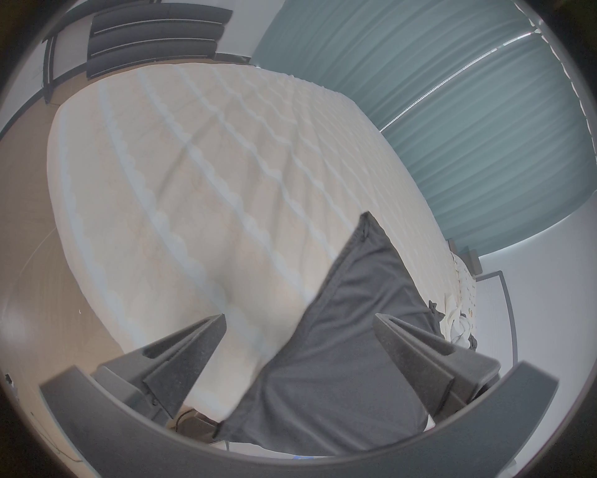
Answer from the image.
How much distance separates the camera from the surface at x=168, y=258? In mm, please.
Around 119 mm.

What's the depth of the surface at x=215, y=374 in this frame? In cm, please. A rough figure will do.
11 cm or so.

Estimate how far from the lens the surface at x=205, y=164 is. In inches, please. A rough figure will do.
7 in, roughly.

